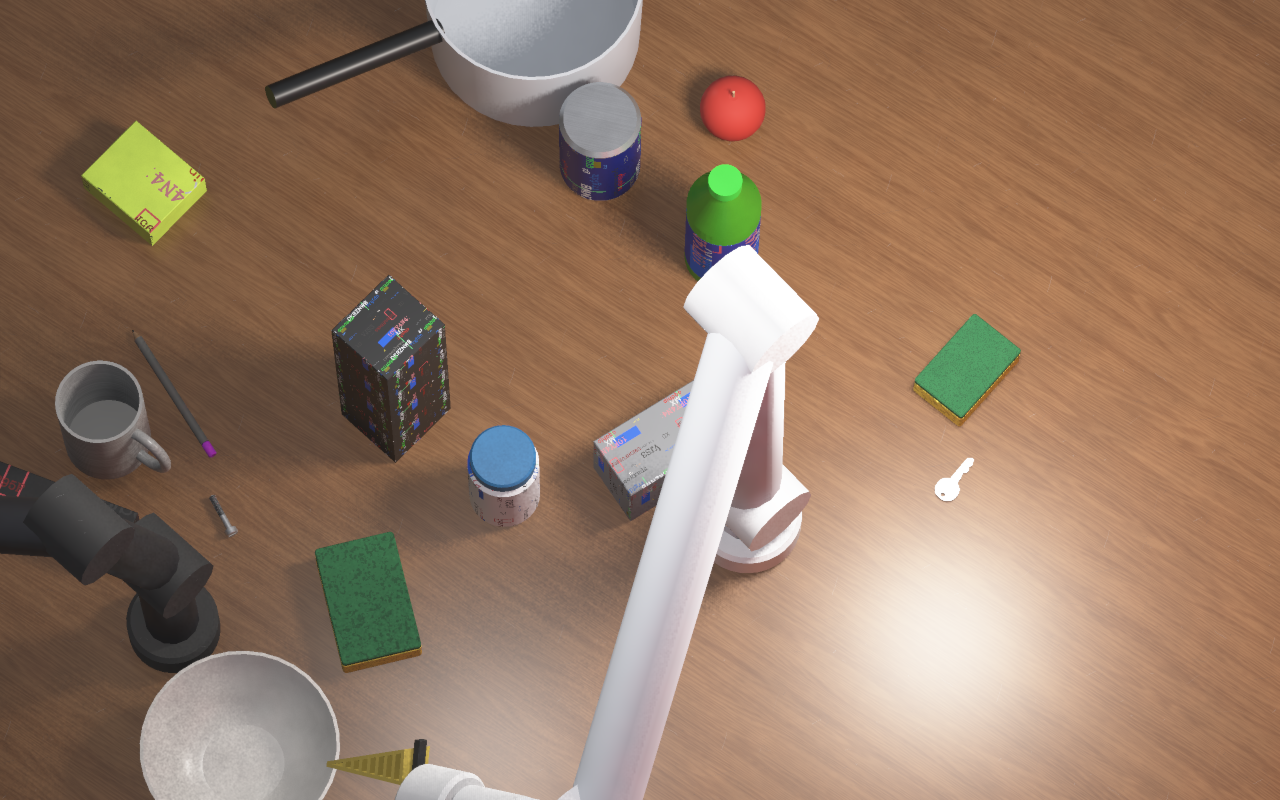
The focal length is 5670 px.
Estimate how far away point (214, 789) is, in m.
4.97
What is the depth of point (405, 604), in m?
5.00
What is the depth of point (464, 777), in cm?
462.7
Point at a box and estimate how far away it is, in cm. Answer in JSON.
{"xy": [392, 368], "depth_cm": 488.1}
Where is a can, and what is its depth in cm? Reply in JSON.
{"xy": [600, 141], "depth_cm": 506.8}
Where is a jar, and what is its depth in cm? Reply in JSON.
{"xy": [503, 476], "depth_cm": 496.2}
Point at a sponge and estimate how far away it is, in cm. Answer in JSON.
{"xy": [368, 602], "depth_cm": 500.4}
